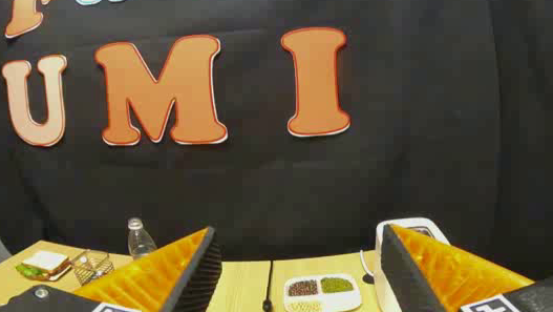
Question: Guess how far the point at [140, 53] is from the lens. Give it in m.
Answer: 0.857

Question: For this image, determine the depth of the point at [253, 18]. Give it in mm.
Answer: 840

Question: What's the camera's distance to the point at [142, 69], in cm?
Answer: 86.5

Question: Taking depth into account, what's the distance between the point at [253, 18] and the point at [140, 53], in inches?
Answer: 13.6

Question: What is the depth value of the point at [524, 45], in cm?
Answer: 74.3

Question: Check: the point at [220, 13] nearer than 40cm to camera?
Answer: no

